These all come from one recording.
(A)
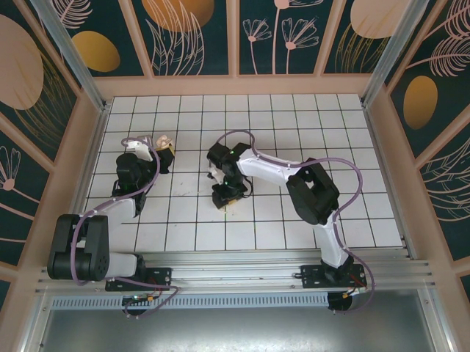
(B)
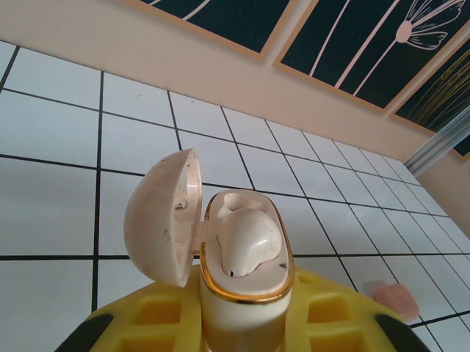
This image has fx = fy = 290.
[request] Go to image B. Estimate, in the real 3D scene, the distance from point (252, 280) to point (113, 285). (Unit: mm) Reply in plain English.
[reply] The straight-line distance between point (252, 280) and point (113, 285) is 203 millimetres.
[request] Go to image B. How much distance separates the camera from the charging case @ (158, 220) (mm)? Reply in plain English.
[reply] The camera sees the charging case @ (158, 220) at a depth of 58 millimetres.
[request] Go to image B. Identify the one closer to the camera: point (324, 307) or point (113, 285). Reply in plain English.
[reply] Between point (324, 307) and point (113, 285), the one more in the foreground is point (324, 307).
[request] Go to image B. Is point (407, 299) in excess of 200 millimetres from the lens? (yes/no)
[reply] yes
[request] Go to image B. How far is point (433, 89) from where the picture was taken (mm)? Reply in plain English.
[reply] Point (433, 89) appears at a camera distance of 649 millimetres.
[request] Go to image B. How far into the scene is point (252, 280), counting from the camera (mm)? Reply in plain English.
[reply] The distance between the camera and point (252, 280) comes out to 62 millimetres.
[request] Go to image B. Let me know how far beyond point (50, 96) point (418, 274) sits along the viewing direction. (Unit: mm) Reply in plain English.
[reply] Seen from the camera, point (418, 274) lies further off than point (50, 96) by about 120 millimetres.
